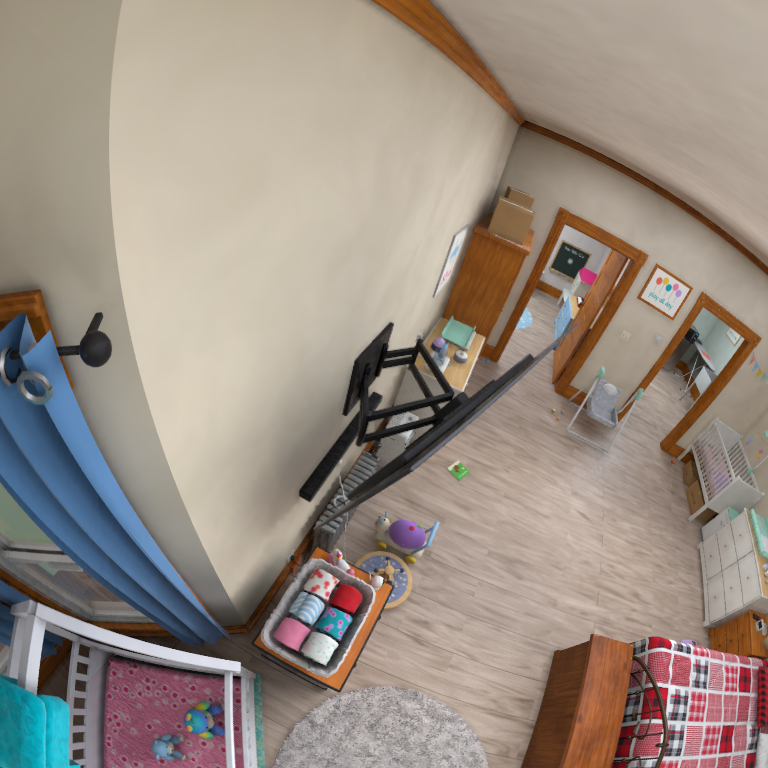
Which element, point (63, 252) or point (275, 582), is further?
point (275, 582)

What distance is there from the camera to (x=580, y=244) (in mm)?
6573

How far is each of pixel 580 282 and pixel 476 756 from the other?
22.854ft

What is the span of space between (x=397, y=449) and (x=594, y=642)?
2.181 m

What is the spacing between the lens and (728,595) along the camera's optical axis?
229.5cm

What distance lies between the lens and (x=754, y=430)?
344.2cm

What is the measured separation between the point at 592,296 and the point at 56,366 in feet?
17.717

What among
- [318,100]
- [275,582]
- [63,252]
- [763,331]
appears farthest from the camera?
[763,331]

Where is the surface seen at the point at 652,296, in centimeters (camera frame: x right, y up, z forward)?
(312.4, 101.8, 350.2)

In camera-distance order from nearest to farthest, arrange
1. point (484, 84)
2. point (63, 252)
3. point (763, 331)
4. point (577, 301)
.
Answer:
point (63, 252)
point (484, 84)
point (763, 331)
point (577, 301)

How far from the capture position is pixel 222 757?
1193 millimetres

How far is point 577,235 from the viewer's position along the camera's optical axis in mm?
6501

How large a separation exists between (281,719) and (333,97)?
2.874 m

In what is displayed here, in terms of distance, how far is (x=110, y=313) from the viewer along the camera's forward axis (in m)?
0.414

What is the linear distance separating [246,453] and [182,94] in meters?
0.893

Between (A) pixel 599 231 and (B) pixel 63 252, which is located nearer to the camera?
(B) pixel 63 252

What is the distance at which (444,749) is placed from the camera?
1591mm

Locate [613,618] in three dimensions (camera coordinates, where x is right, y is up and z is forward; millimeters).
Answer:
(2080, -2125, 2481)

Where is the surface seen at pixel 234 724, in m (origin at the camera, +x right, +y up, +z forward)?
(-0.847, -1.929, 1.376)

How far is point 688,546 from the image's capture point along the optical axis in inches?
126.12

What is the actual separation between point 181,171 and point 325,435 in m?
1.449

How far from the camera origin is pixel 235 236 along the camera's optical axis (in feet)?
1.868

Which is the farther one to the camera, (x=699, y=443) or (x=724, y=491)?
(x=699, y=443)
